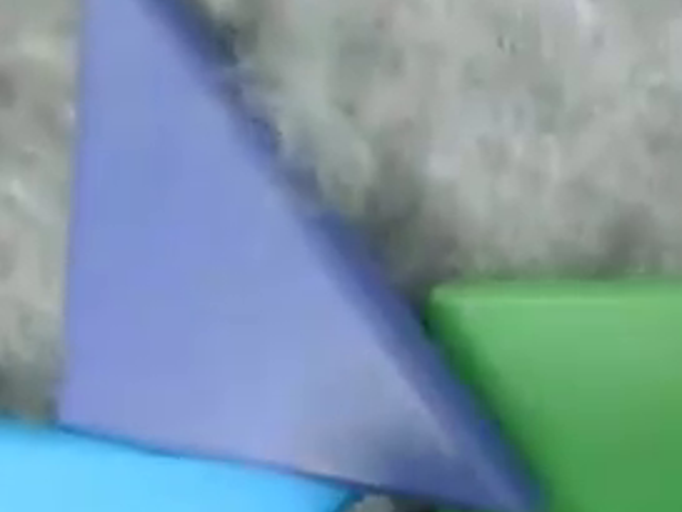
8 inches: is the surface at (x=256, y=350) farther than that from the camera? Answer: Nope.
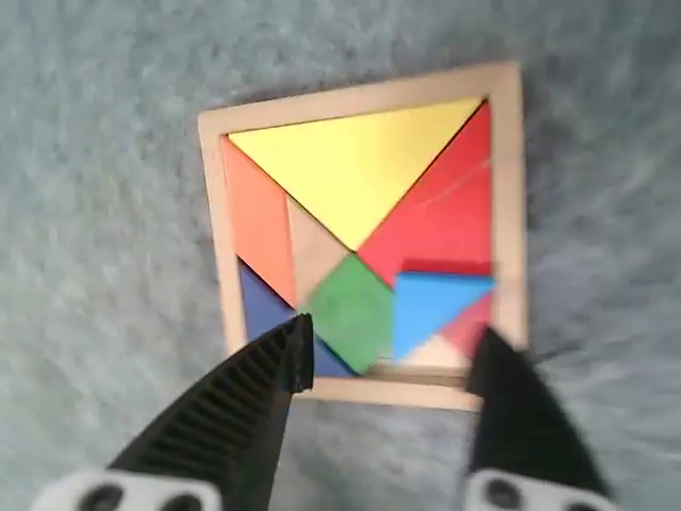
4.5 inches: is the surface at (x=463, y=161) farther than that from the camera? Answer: Yep.
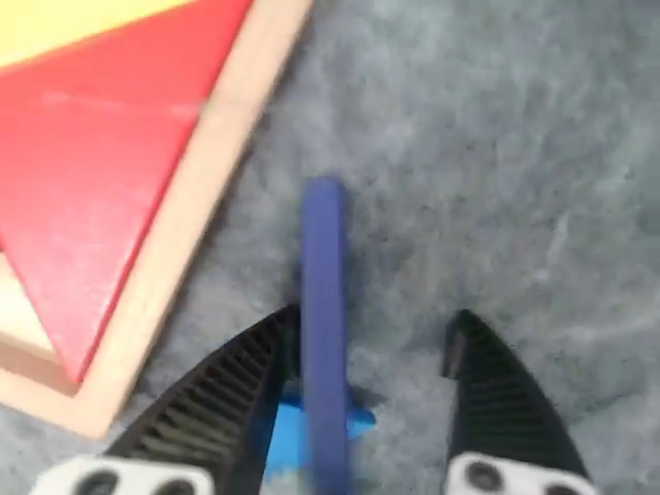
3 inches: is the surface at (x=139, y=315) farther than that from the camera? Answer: Yep.
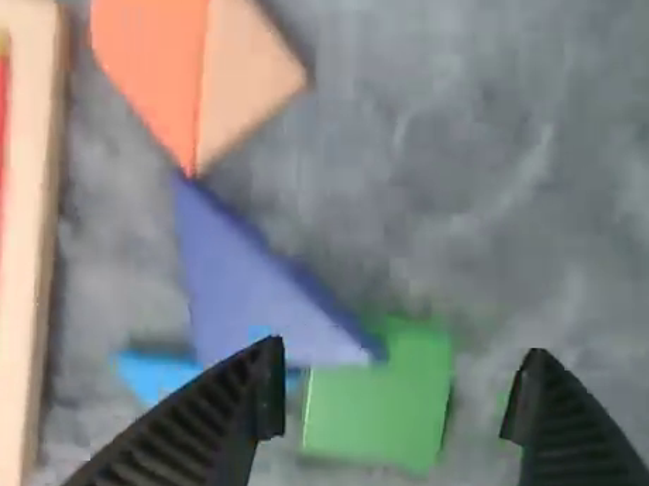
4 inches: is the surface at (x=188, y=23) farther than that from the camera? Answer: Yep.
